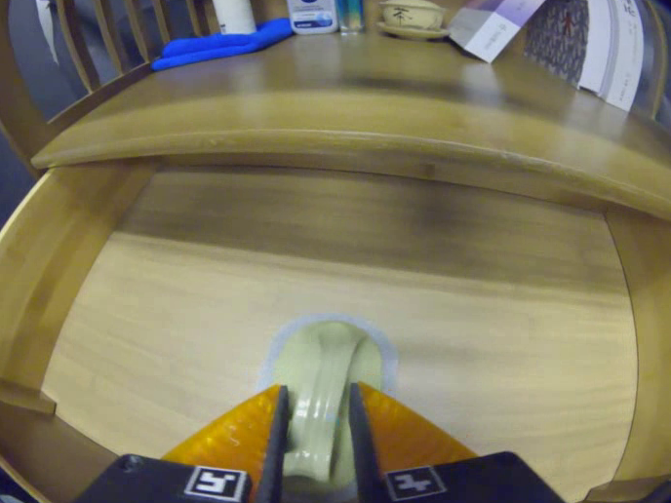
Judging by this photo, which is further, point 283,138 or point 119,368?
point 119,368

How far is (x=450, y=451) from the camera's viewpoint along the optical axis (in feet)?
0.250

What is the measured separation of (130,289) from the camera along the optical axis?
20.7 cm

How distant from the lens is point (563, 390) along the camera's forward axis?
0.150 meters

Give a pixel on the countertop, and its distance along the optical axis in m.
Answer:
[368, 112], 0.133 m

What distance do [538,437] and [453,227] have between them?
19.2cm

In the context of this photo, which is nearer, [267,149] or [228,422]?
[228,422]

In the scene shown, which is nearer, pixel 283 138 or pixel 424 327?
pixel 283 138

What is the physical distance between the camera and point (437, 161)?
12.1cm

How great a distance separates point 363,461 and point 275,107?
0.580ft

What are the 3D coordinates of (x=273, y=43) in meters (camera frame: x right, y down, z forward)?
(-0.064, -0.269, 0.270)

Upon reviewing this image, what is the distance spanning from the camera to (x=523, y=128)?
12.9 cm

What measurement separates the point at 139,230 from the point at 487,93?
0.304 metres

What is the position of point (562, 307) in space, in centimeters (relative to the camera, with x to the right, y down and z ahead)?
(17.4, 4.6, 18.9)

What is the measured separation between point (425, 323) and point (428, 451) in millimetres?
115

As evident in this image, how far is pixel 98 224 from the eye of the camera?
22.8 cm

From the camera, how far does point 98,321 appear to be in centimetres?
18.8

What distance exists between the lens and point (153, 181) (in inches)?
11.38
